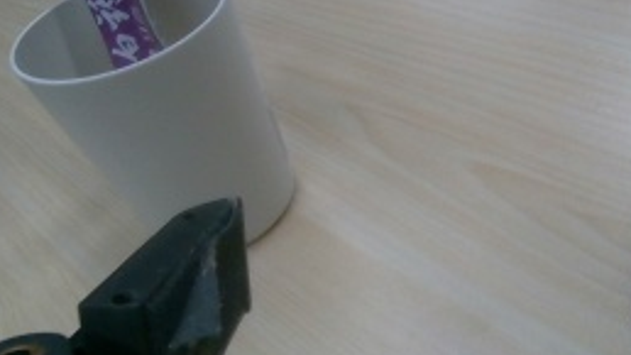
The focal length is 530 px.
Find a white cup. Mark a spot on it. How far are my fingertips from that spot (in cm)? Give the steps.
Where the fingertips would meet: pixel (434, 221), depth ≈ 11.2 cm
White cup: pixel (167, 121), depth ≈ 17.5 cm
Forward = object depth - fingertip depth = 17.5 - 11.2 = 6.3 cm
Right of the fingertips ≈ -8.3 cm
Down from the fingertips ≈ -2.9 cm
Total distance = √(forward² + right² + down²) = √(6.3² + (-8.3)² + (-2.9)²) = 10.8 cm
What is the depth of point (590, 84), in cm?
27.1
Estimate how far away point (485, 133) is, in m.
0.26
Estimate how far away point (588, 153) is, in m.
0.24
